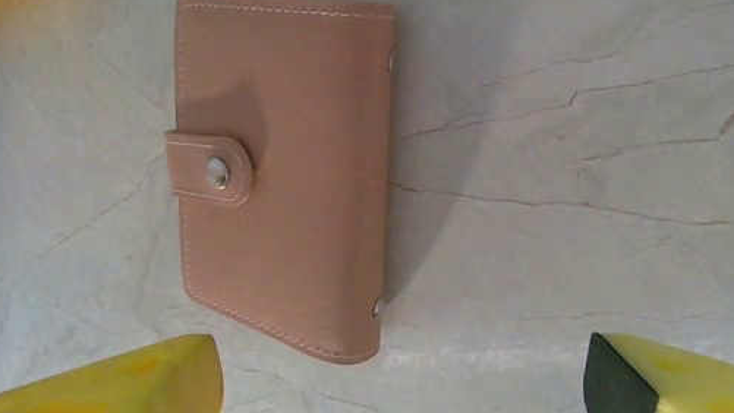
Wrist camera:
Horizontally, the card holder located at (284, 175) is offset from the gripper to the left.
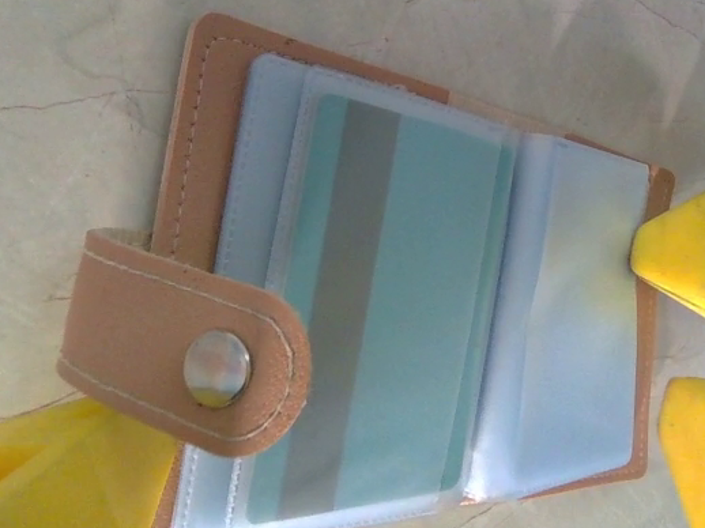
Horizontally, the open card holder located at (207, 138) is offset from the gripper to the left.
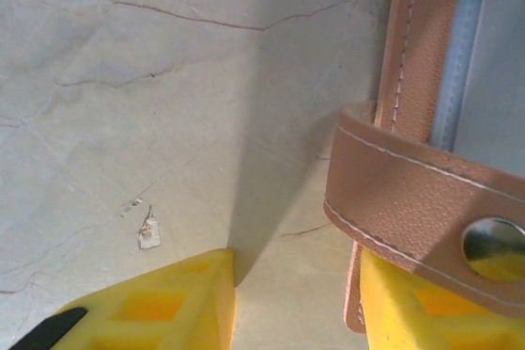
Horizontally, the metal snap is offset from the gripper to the right.
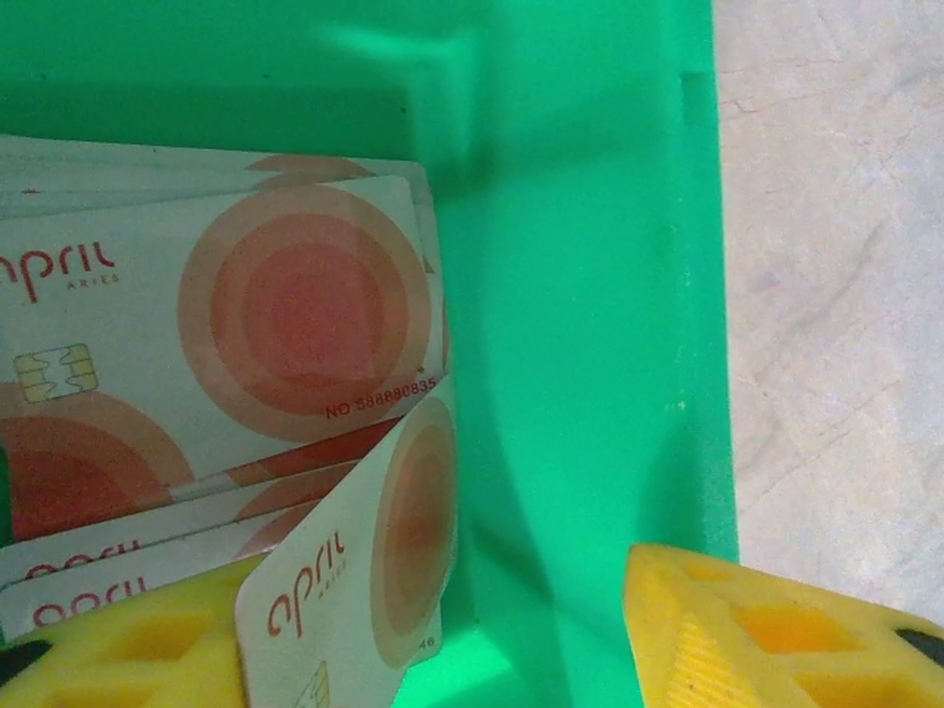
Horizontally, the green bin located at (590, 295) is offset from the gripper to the right.
